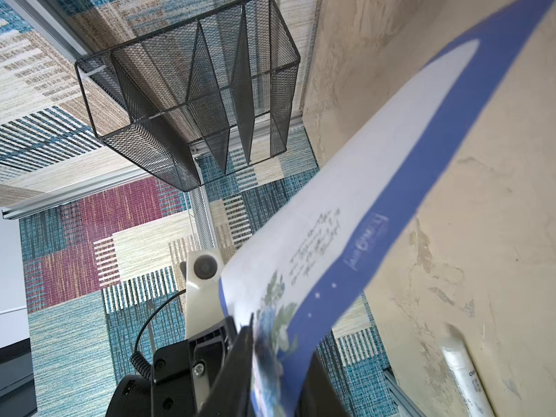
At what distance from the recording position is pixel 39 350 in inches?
25.78

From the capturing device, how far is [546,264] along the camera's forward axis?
17.9 centimetres

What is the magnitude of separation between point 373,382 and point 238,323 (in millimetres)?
718

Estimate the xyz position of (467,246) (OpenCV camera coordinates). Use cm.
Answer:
(19.3, 3.6, 24.5)

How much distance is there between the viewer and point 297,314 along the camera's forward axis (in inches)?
3.06

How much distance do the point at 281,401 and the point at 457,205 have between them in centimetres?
25.1

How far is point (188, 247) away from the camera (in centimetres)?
70.6

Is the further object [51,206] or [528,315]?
[51,206]

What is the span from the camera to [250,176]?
2.444 feet

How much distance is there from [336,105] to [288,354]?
44.4 centimetres

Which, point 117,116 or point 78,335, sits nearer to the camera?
point 117,116

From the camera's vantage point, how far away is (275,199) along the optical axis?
0.732m

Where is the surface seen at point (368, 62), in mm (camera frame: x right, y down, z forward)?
(118, -178, 308)

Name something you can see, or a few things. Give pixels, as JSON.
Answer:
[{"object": "letter", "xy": [357, 202]}]

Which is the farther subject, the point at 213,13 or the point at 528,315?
the point at 213,13

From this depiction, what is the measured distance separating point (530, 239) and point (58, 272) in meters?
1.003

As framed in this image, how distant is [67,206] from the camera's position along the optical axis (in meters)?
0.720

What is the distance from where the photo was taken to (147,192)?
28.82 inches
